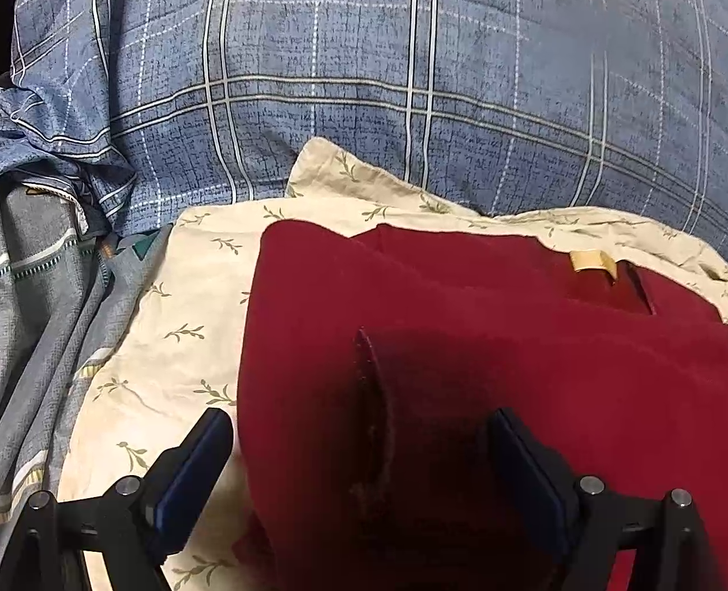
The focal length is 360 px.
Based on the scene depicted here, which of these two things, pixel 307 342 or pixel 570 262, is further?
pixel 570 262

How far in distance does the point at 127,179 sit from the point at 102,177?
24 millimetres

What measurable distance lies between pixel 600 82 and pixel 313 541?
13.77 inches

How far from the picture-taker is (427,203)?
250mm

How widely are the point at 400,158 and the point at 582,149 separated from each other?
0.151 meters

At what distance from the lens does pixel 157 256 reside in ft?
0.695

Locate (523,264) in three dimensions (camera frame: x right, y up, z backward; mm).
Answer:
(97, 20, -201)

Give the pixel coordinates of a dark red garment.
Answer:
[492,369]

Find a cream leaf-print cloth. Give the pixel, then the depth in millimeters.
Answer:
(175, 341), 162 millimeters

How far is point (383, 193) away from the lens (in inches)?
9.59

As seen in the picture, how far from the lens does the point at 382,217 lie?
0.234 meters

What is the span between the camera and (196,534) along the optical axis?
3.86 inches

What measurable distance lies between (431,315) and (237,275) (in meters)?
0.121

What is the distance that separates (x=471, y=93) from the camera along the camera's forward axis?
8.60 inches

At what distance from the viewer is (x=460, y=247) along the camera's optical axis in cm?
20.2

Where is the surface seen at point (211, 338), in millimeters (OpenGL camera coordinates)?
(-75, -21, -163)

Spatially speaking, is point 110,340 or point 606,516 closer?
point 606,516

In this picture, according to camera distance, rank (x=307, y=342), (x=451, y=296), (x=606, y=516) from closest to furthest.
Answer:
1. (x=606, y=516)
2. (x=307, y=342)
3. (x=451, y=296)

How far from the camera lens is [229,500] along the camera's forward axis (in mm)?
108
